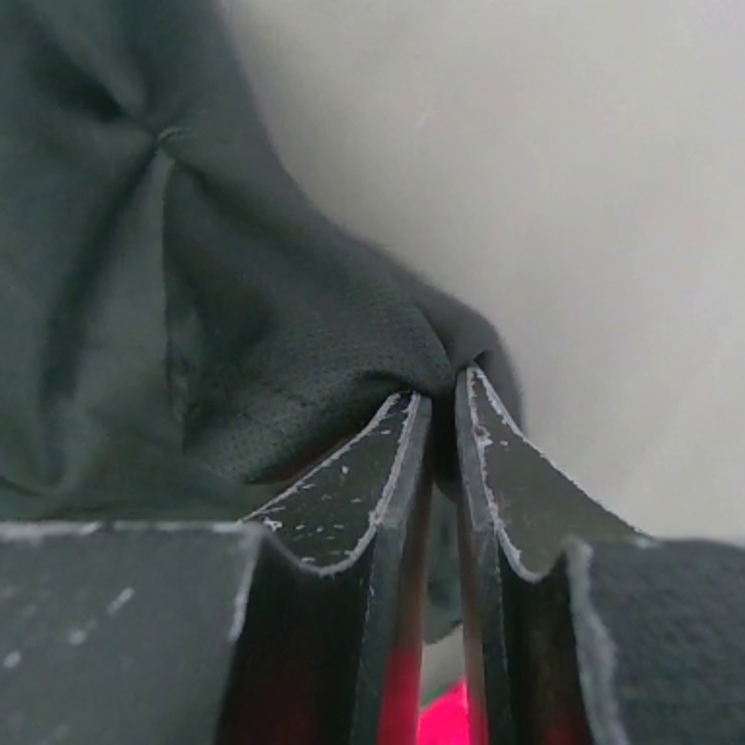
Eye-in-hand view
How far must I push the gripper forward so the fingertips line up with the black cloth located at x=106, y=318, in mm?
72 millimetres
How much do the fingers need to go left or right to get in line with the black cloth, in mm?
114 millimetres left
